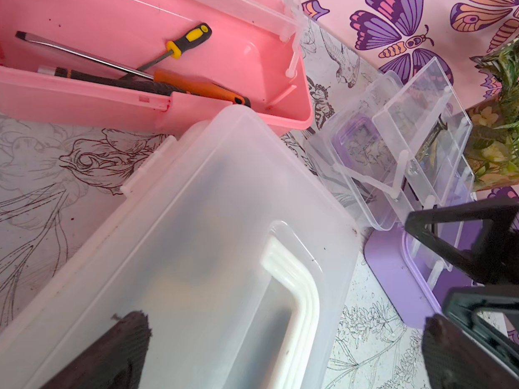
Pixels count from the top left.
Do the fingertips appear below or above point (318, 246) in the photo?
In the photo, the fingertips are below point (318, 246).

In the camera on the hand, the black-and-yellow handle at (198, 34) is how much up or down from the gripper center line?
A correction of 0.072 m up.

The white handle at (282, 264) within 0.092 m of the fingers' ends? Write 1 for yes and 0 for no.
1

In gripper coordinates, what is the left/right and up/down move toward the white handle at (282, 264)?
It's 0.003 m left and 0.033 m down in the gripper's frame.

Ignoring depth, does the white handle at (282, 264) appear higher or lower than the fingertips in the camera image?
In the camera image, the white handle at (282, 264) appears higher than the fingertips.

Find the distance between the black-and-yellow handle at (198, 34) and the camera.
Depth: 0.320 m.

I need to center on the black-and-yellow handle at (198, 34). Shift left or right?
Left, I think.

